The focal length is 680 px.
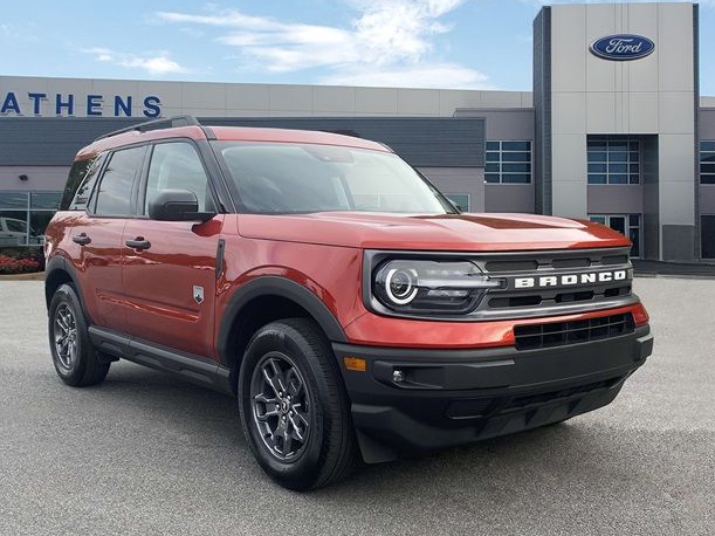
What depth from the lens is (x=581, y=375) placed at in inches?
126

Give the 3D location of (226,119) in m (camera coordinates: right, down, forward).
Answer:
(-4.09, -4.61, 21.14)

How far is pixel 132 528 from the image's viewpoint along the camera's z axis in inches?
120

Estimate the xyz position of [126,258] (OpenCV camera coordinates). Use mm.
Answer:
(-1593, -69, 4683)

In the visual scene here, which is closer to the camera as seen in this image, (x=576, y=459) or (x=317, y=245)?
(x=317, y=245)

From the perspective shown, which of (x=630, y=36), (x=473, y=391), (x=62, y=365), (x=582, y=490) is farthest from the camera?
(x=630, y=36)

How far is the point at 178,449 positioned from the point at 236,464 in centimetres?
48

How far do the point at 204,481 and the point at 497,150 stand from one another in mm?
34636

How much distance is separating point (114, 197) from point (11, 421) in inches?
70.1

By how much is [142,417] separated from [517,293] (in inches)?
121

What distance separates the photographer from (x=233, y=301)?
3.65 metres

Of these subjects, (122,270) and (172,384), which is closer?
(122,270)

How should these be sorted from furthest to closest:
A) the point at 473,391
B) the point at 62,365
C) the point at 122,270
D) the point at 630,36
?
the point at 630,36 > the point at 62,365 > the point at 122,270 > the point at 473,391

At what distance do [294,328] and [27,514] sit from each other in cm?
153

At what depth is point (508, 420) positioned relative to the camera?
10.4 ft

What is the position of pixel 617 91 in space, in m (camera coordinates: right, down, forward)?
(13.14, -8.91, 34.36)

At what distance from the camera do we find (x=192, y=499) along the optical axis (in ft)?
11.1

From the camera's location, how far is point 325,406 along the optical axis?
314 cm

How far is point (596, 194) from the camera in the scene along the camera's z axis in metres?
36.1

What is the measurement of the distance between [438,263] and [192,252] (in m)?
1.68

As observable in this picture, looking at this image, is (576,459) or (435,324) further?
(576,459)

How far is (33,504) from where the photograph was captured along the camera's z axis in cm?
331

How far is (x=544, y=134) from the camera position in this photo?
34693 millimetres
